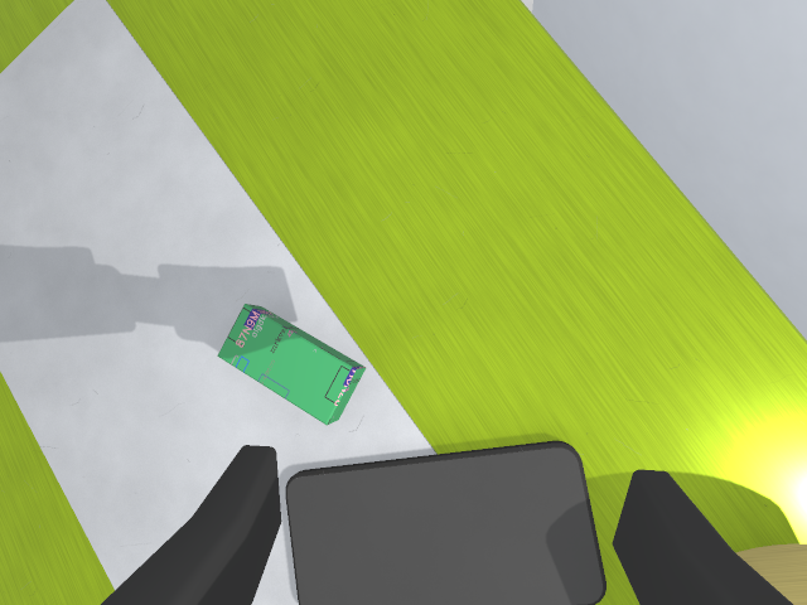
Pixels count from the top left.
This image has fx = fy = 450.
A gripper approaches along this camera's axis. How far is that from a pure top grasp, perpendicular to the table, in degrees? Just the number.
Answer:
13
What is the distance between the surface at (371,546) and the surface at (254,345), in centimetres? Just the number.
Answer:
11.8
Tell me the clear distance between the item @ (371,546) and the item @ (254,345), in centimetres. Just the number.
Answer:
2.4
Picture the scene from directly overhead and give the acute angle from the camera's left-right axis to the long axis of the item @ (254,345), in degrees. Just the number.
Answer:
29
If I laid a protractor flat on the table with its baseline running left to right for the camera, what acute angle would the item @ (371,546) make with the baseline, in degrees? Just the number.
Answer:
9
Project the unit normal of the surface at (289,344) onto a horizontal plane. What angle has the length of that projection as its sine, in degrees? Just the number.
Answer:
0
